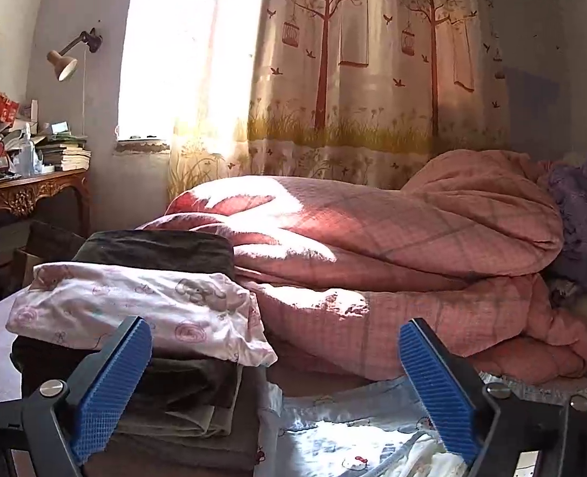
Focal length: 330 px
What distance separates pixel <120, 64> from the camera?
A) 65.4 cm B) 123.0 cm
B)
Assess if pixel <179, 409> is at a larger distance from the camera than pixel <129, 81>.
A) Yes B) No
B)
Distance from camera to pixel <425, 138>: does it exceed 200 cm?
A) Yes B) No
B)
